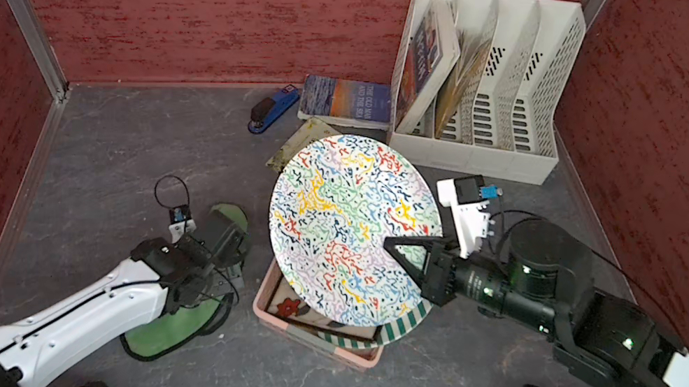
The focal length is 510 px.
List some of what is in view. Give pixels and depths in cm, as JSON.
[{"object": "thin books in organizer", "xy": [435, 45], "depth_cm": 97.6}, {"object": "blue stapler", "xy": [271, 110], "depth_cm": 113.6}, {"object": "yellow illustrated children's book", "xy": [470, 63], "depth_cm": 96.3}]
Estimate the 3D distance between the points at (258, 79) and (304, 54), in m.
0.138
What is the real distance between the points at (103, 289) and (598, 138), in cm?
102.4
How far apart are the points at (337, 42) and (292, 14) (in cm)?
13.3
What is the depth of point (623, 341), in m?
0.467
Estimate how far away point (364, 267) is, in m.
0.672
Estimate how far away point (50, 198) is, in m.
1.040
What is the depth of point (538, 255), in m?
0.479
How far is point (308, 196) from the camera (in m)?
0.720
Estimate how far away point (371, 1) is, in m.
1.083
